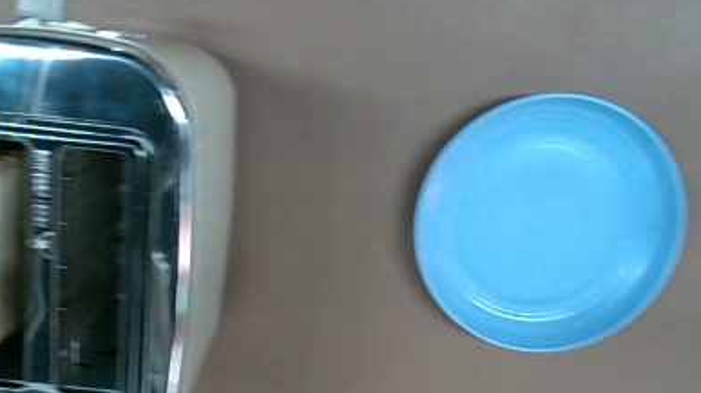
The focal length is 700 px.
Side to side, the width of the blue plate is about 0.201 m.
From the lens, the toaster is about 0.345 m away.
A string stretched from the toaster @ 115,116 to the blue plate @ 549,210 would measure 0.340 m.
